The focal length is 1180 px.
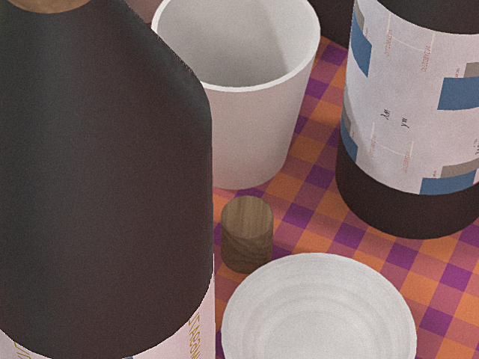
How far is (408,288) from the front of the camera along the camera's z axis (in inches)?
24.25

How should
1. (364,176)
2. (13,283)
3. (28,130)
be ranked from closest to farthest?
(28,130), (13,283), (364,176)

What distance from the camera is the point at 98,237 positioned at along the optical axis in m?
0.354

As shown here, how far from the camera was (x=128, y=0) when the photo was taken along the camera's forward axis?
71.6cm

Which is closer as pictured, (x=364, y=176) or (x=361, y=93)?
(x=361, y=93)

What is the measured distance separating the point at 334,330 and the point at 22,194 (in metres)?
0.282

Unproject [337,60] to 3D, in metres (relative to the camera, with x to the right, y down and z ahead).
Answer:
(0.060, -0.073, 0.718)

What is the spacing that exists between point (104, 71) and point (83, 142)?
0.071 ft

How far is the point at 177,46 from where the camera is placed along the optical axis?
2.080 ft

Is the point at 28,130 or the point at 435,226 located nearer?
the point at 28,130

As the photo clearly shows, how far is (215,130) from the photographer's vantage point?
0.605 meters

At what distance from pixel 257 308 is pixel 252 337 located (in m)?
0.015

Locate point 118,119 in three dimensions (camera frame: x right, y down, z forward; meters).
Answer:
(-0.035, -0.017, 0.341)

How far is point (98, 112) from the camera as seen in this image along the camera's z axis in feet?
1.107

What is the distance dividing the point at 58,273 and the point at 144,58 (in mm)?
74

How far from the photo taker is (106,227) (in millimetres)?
351

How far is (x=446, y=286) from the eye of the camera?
0.617 meters
